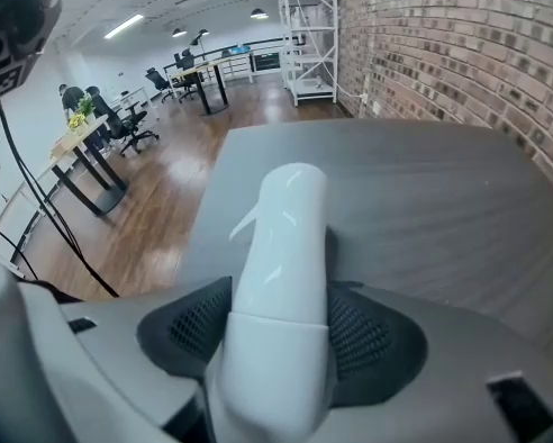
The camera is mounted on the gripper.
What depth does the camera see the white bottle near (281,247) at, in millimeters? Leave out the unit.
99
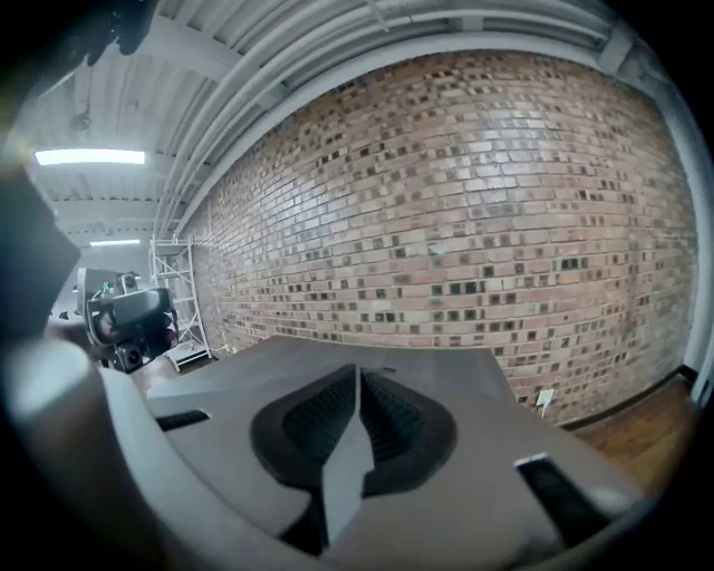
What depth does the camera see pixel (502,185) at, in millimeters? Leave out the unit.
520
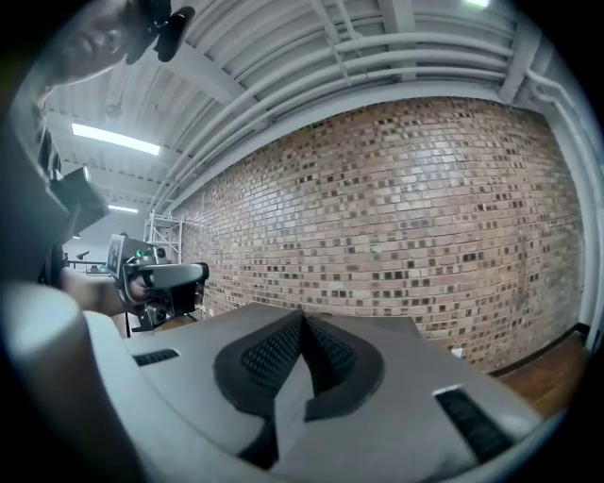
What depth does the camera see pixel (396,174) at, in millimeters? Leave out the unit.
820
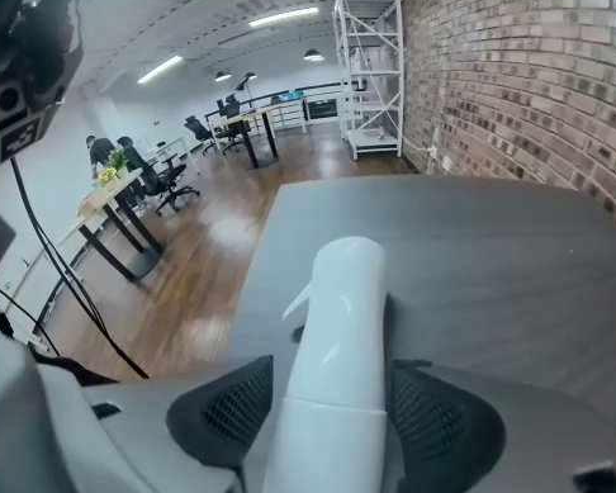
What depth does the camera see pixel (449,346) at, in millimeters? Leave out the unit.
102
